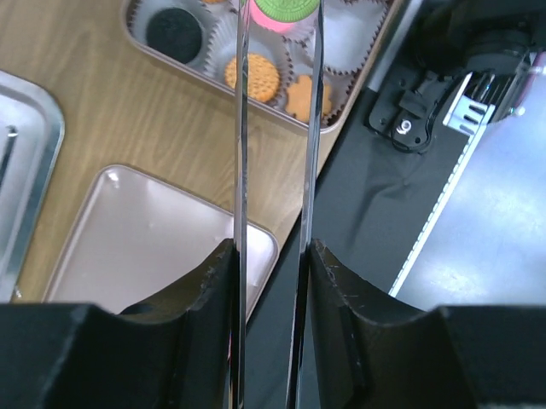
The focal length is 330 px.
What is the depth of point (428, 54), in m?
0.299
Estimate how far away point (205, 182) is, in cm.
32.4
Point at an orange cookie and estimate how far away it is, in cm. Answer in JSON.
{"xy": [264, 78], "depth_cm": 29.3}
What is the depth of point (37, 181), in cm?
30.3
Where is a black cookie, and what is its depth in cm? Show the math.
Pixel: (173, 30)
Edge pixels: (150, 20), (201, 45)
Apparent size = sqrt((201 - 150)^2 + (45 - 20)^2) = 57 px
Actual size: about 4.7 cm
Distance = focal length * actual size / apparent size = 330 * 4.7 / 57 = 27.2 cm
